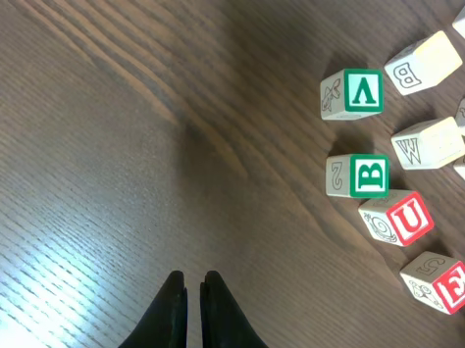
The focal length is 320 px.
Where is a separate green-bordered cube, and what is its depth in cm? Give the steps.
Pixel: (370, 172)
Opposite edges: (370, 155), (370, 197)
Size in pixels = 197 - 155 = 42 px
Physical size ≈ 2.9 cm
Distance from the camera = focal length * physical size / size in pixels = 320 * 2.9 / 42 = 22.1 cm
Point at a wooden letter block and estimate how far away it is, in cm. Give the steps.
Pixel: (438, 278)
Opposite edges: (417, 299), (463, 263)
Size in pixels = sqrt((463 - 417)^2 + (299 - 263)^2) = 58 px
Physical size ≈ 4.3 cm
Distance from the camera = focal length * physical size / size in pixels = 320 * 4.3 / 58 = 23.7 cm
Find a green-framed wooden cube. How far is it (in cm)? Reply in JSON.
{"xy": [352, 88], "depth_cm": 22.0}
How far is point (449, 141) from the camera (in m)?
0.230
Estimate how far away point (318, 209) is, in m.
0.248
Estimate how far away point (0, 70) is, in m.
0.216
